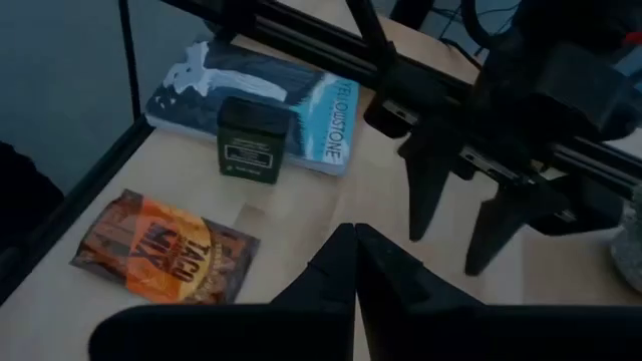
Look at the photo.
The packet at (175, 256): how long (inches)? 4.9
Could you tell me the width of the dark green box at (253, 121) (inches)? 2.3
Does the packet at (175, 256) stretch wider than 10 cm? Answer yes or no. No
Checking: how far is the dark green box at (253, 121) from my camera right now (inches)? 10.7
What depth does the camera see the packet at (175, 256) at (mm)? 268
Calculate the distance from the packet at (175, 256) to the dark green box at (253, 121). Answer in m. 0.128
